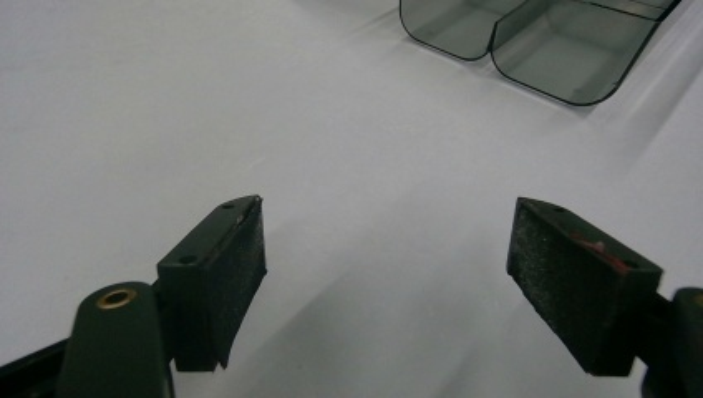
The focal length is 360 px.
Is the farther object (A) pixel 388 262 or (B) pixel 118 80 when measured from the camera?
(B) pixel 118 80

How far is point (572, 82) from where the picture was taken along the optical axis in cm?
17.8

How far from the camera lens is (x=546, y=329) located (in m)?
0.109

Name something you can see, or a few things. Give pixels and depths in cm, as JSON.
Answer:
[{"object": "box", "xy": [538, 42], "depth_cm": 20.1}]

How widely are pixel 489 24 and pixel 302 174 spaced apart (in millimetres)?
150

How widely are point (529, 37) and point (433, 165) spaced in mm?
116

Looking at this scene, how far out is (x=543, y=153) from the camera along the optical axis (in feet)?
0.501

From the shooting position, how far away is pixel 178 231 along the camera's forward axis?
134 mm

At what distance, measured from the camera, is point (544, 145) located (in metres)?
0.156

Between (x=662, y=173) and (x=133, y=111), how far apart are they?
0.238 metres

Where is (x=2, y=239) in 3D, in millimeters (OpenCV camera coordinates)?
(-131, 15, 134)

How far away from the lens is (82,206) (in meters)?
0.143

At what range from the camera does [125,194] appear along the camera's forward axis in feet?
0.479

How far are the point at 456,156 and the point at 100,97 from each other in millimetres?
183

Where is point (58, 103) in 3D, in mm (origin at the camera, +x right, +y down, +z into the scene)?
(-151, -49, 184)

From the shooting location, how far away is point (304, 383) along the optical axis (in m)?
0.102

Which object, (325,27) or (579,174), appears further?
(325,27)

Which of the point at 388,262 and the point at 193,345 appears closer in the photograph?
the point at 193,345
